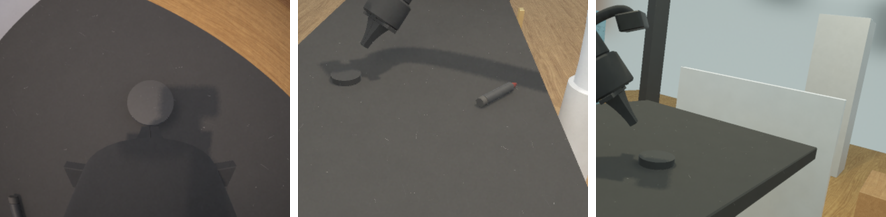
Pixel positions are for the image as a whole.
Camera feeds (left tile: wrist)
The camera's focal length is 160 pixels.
How far forward until the jaws are level with the cap (meters)? A rough figure will do. Number only. 0.06
